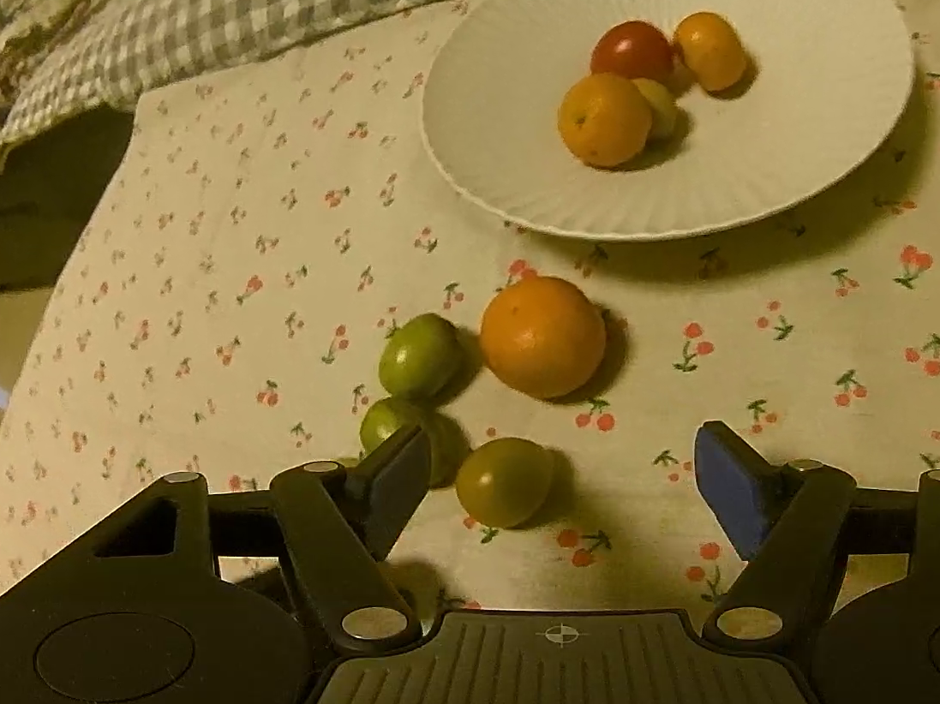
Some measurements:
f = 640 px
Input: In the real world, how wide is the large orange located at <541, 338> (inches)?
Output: 1.6 in
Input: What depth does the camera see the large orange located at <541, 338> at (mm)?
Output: 203 mm
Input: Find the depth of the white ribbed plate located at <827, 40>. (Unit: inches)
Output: 9.7 in
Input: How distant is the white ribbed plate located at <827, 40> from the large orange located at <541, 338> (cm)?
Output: 17.8 cm
